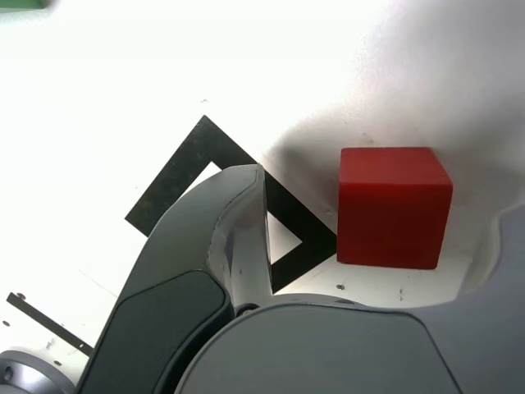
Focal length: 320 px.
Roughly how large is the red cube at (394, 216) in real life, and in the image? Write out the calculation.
Physical size ~ 5.3 cm
Edges: (392, 266), (397, 148)
Apparent size = sqrt((397 - 392)**2 + (266 - 148)**2) = 118 px
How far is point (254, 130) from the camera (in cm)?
16.2
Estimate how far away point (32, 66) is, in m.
0.173
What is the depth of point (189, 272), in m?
0.074
